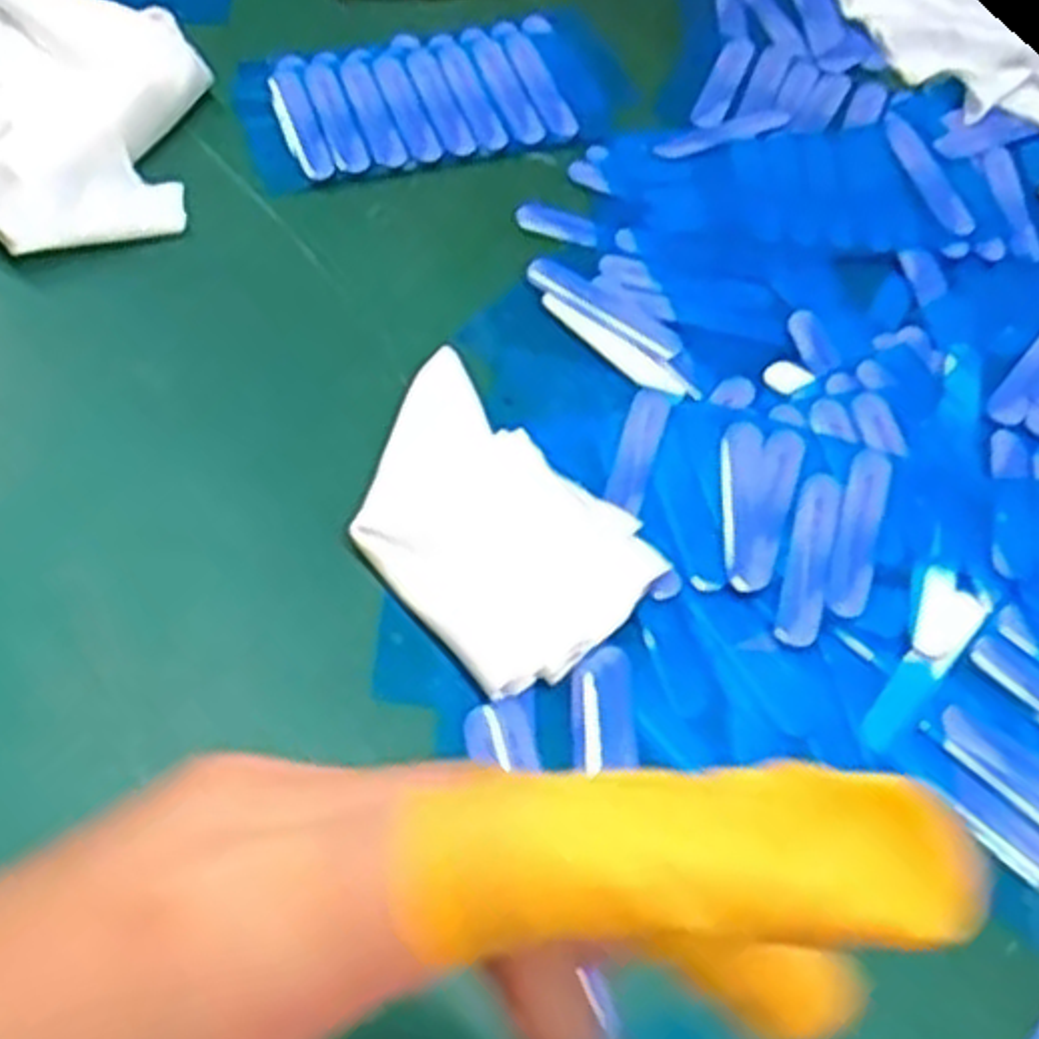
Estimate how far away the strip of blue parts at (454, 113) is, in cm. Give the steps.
Endpoints: (245, 133), (620, 68)
Physical size ≈ 12.6 cm
Size in the image = sqrt((620 - 245)^2 + (133 - 68)^2) = 381 px
Focal length ≈ 1280 px
Distance from the camera = focal length * physical size / size in the image = 1280 * 12.6 / 381 = 42.3 cm
